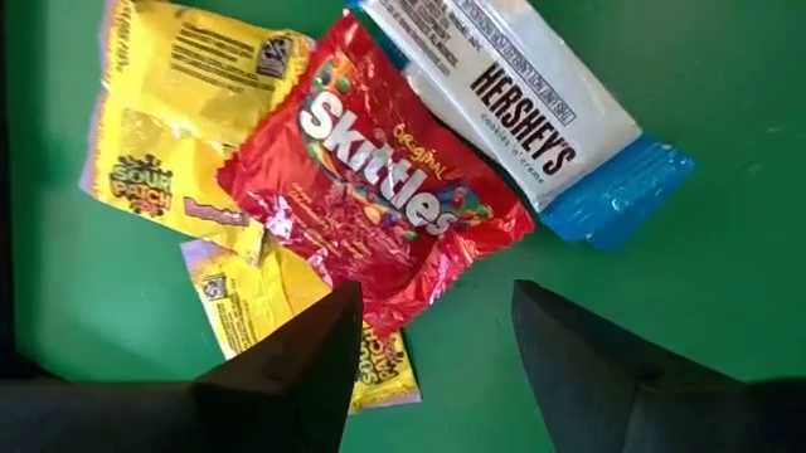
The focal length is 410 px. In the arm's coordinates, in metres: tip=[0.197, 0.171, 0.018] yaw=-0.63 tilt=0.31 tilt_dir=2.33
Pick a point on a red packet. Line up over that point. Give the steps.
Red packet: at (373, 194)
Where the gripper would land: (456, 275)
Gap right in the image ≈ -0.025 m
Gap up in the image ≈ 0.025 m
Image right, in the arm's axes = (cos(yaw), sin(yaw)) = (cos(-0.63), sin(-0.63)) = (0.808, -0.589)
Image up, in the arm's axes = (-sin(yaw), cos(yaw)) = (0.589, 0.808)
Move = gap right × image right + gap up × image up = -0.025 × (0.808, -0.589) + 0.025 × (0.589, 0.808) = (-0.005, 0.035) m
New position = tip + move = (0.197, 0.171) + (-0.005, 0.035) = (0.192, 0.206) m
Length of the move = √((-0.005)² + 0.035²) = 0.035 m
Lined up already (within 0.02 m)? 0.035 ≥ 0.02, so no
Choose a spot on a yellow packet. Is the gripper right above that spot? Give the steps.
Yellow packet: at (203, 69)
Where the gripper would land: (456, 275)
Gap right in the image ≈ -0.081 m
Gap up in the image ≈ 0.061 m
Image right, in the arm's axes = (cos(yaw), sin(yaw)) = (cos(-0.63), sin(-0.63)) = (0.808, -0.589)
Image up, in the arm's axes = (-sin(yaw), cos(yaw)) = (0.589, 0.808)
Move = gap right × image right + gap up × image up = -0.081 × (0.808, -0.589) + 0.061 × (0.589, 0.808) = (-0.030, 0.097) m
New position = tip + move = (0.197, 0.171) + (-0.030, 0.097) = (0.167, 0.268) m
Length of the move = √((-0.030)² + 0.097²) = 0.102 m
Lined up (within 0.02 m)? 0.102 ≥ 0.02, so no
